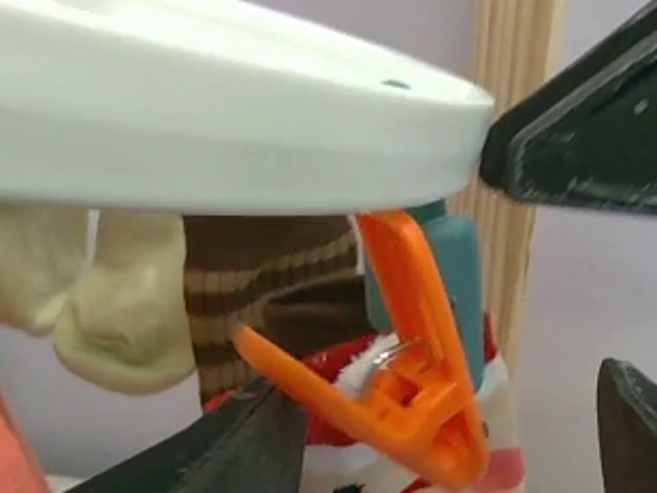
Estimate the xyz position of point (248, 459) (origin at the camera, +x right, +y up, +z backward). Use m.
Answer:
(-0.010, -0.028, -0.110)

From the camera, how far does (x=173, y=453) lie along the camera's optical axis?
0.10m

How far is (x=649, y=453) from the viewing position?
102mm

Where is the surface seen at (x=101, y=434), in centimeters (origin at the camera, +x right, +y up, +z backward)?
(-19.5, -16.3, -74.8)

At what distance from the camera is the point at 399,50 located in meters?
0.53

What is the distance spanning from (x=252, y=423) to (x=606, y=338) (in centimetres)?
51.6

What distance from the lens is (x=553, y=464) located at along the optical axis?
632mm

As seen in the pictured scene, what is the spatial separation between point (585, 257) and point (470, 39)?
0.566 feet

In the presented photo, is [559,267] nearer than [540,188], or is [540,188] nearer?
[540,188]

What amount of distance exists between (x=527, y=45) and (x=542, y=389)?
27.8 centimetres

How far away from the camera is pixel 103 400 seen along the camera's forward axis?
0.73m

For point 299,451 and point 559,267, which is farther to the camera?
point 559,267

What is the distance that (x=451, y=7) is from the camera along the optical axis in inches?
19.91

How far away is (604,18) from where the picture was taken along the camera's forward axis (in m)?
0.49

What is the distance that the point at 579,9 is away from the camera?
49.4cm

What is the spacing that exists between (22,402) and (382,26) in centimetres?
46.9
